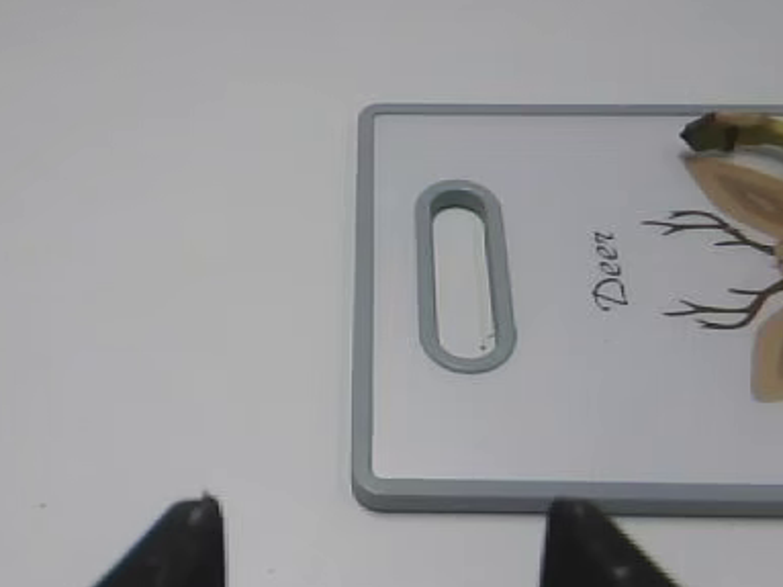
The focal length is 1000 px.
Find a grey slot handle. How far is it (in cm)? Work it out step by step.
Pixel: (442, 195)
Edge pixels: (418, 280), (507, 274)
Size in the image = √((507 - 418)² + (280 - 274)²) = 89 px
Actual size ≈ 3.9 cm
Distance = focal length · actual size / size in the image = 1000 · 3.9 / 89 = 43.8 cm
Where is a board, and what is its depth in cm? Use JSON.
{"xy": [655, 373], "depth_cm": 40.7}
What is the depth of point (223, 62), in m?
0.550
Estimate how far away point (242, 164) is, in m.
0.496
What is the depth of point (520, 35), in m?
0.563
